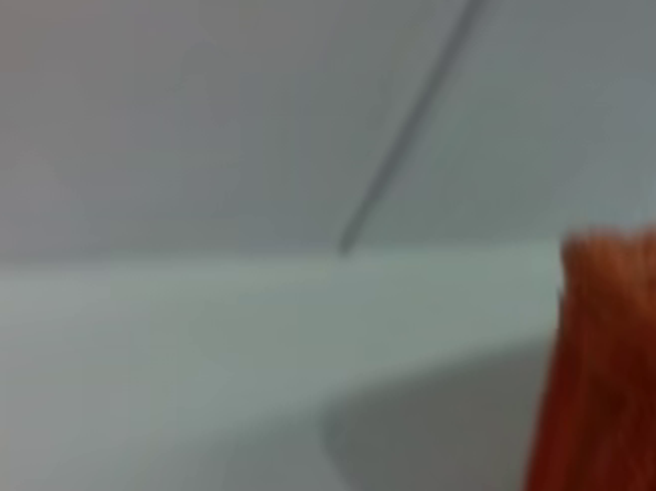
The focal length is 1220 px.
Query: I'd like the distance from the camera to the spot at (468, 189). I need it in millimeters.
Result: About 568 millimeters
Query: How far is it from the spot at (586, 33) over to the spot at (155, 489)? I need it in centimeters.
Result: About 27.3 centimeters
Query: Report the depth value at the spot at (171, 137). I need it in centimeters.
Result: About 43.1 centimeters
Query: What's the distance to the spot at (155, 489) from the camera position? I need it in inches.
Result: About 15.8 inches
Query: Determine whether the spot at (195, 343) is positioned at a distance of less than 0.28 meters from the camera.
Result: No
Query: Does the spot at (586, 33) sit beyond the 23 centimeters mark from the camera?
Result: Yes
